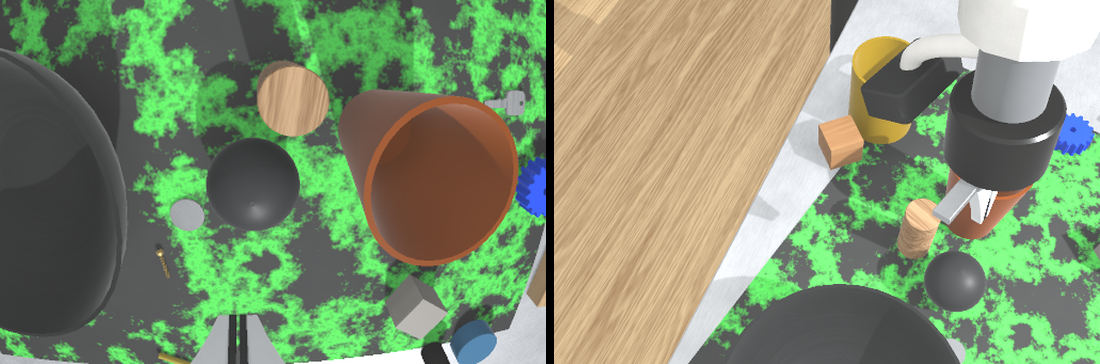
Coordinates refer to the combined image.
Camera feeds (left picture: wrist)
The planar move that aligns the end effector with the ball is 8 millimetres right and 19 millimetres up.
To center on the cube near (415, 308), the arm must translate right.
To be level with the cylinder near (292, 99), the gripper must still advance 79 millimetres.
